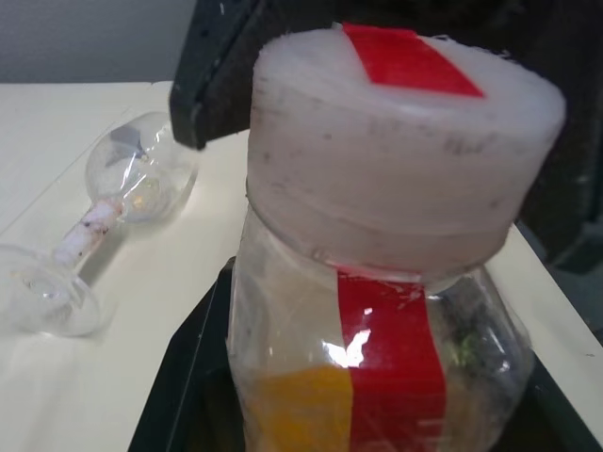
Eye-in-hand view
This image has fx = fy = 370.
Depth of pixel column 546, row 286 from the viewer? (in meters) Its depth is about 0.251 meters.
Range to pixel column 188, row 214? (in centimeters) It's 31.2 centimeters away.
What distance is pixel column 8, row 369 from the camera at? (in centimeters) Looks like 20.9 centimeters.
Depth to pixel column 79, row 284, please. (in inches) Roughly 9.0 inches.
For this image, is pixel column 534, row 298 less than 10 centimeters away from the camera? no
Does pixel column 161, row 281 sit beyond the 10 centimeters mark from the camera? yes
